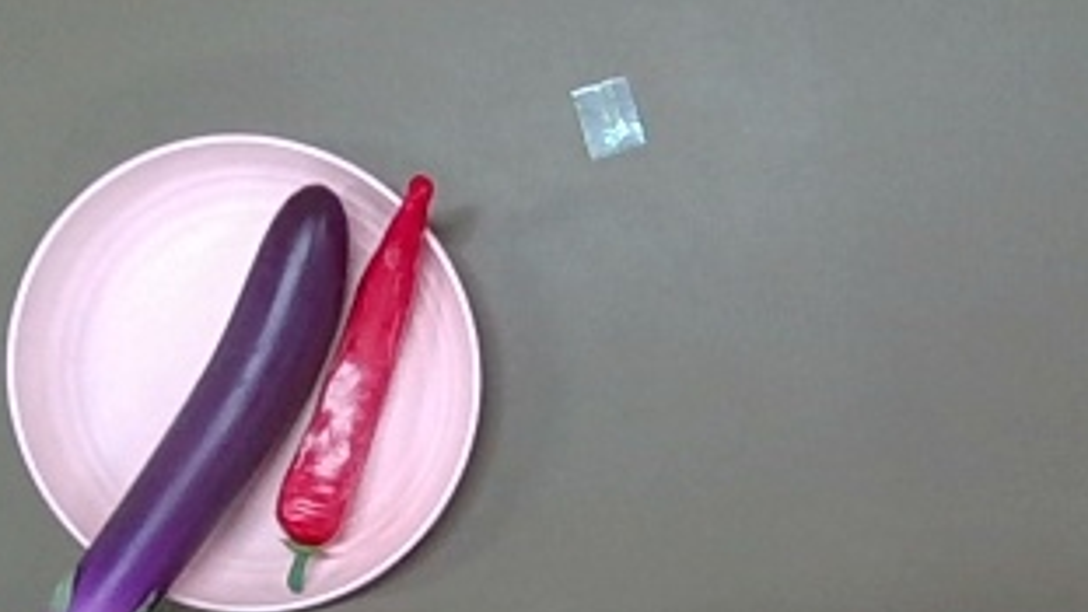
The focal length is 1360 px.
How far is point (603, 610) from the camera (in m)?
0.593
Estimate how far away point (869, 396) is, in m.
0.581
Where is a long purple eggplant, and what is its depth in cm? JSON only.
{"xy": [267, 358], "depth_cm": 53.9}
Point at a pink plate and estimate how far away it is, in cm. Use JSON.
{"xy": [127, 288], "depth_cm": 57.5}
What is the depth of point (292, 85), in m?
0.573
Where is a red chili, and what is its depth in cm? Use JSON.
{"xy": [330, 459], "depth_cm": 55.7}
